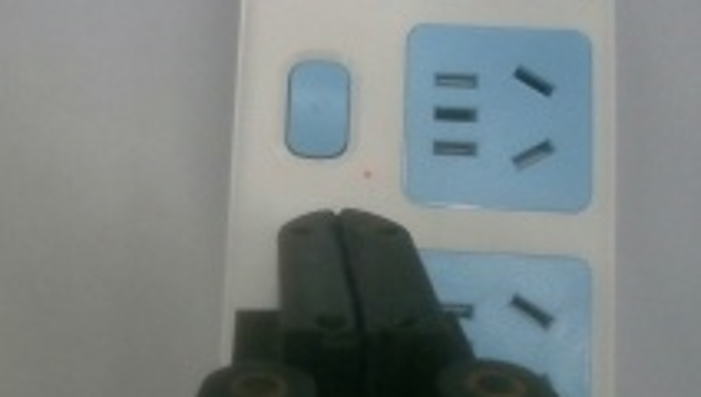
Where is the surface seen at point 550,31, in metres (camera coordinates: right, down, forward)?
(0.037, -0.031, 0.140)

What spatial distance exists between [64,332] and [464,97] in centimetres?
9.9

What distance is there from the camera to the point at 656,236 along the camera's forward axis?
0.548 feet

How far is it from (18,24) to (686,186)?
15.7 cm

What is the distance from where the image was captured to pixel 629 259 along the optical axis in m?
0.166

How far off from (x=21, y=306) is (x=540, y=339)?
0.109 metres

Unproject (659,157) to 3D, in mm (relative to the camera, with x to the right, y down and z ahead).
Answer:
(69, -9, 170)

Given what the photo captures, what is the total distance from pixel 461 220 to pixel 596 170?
2.7 cm

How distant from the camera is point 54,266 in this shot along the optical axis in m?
0.155

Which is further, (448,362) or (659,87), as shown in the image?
(659,87)

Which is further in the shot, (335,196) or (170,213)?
(170,213)

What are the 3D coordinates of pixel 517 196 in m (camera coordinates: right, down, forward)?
(0.030, 0.000, 0.135)

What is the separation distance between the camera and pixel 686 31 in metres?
0.174

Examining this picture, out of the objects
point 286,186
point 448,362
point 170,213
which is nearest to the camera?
point 448,362

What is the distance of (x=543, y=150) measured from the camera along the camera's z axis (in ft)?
0.450

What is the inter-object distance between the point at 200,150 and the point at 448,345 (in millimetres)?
96

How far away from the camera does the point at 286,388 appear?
72 millimetres

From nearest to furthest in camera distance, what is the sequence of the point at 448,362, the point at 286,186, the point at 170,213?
the point at 448,362 → the point at 286,186 → the point at 170,213

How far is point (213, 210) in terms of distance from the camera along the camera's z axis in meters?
0.160

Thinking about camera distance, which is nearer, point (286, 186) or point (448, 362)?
point (448, 362)

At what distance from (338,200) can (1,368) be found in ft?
0.282

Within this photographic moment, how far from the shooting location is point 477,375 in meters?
0.076

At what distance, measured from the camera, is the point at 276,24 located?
138mm
